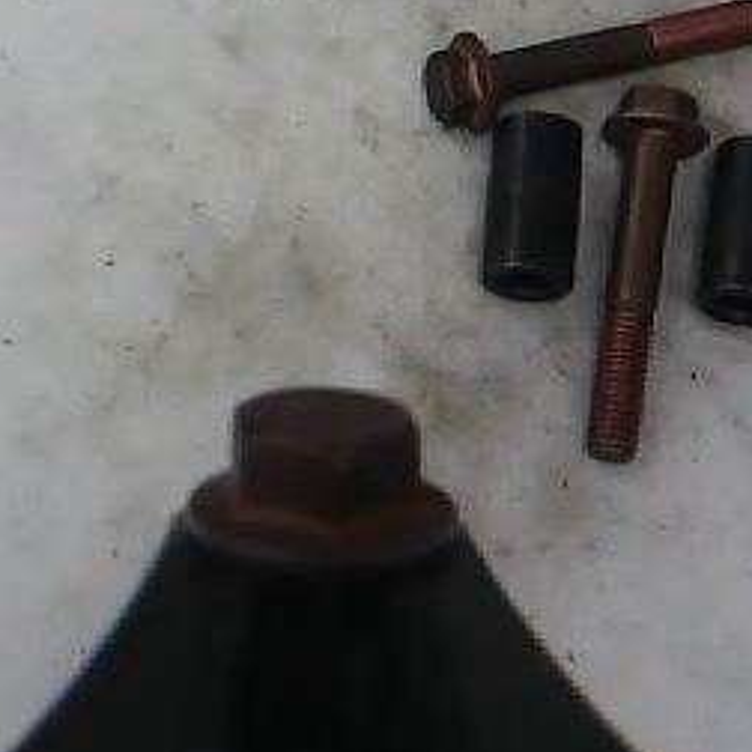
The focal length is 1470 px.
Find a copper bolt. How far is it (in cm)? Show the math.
Location: (658, 129)
Edge pixels: (639, 430), (657, 84)
Apparent size = sqrt((657 - 639)**2 + (430 - 84)**2) = 346 px
Real size ~ 6.8 cm
Depth = focal length * real size / apparent size = 1470 * 6.8 / 346 = 28.9 cm
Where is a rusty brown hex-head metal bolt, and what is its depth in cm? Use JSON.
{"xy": [326, 487], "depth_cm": 10.4}
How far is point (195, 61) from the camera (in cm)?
30.2
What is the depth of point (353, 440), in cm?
10.5
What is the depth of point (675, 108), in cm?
28.7
